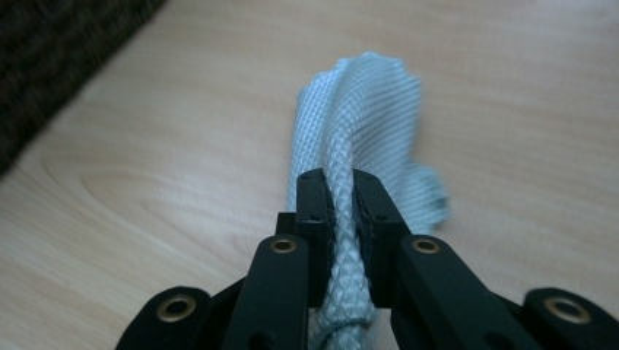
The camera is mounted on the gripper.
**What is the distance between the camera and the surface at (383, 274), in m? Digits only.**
0.079

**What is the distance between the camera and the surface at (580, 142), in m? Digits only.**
0.163

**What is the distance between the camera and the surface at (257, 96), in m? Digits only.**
0.187

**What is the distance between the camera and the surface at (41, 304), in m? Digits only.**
0.139

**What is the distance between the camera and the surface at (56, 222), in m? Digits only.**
0.156

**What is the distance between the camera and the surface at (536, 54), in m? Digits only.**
0.193

